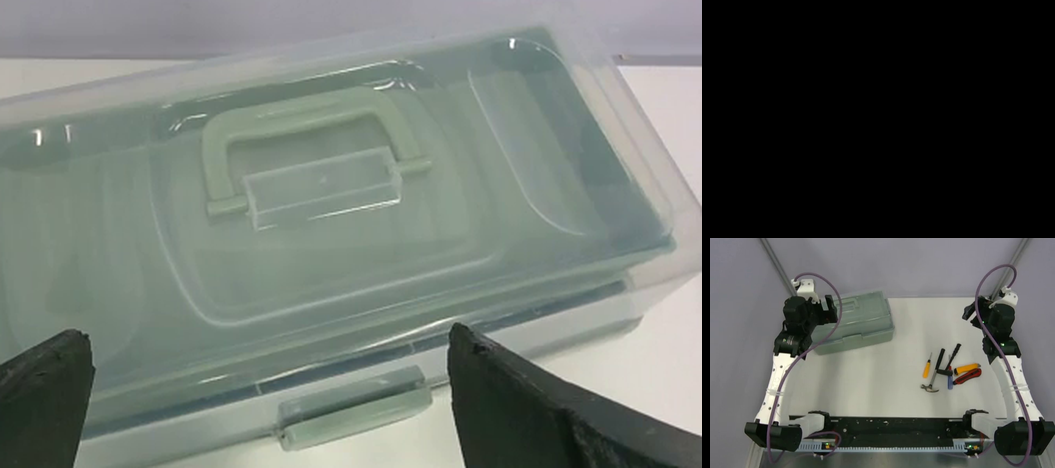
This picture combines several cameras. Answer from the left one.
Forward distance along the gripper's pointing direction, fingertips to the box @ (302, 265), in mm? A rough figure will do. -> 117
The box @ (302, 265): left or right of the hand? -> right
